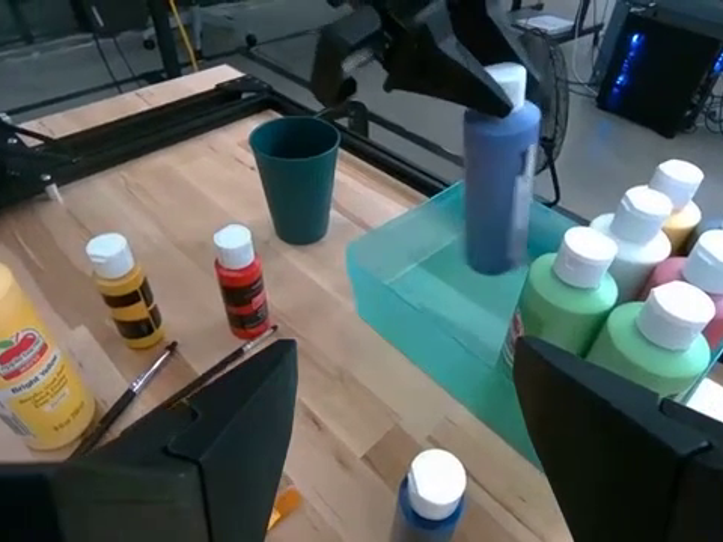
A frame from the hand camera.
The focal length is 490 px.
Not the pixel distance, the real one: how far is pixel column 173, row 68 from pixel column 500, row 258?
2.588 metres

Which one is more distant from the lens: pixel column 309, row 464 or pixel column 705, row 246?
pixel column 309, row 464

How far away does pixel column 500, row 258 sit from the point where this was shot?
0.364 metres

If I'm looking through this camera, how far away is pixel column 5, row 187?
0.523 metres

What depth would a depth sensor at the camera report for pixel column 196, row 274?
0.464 metres

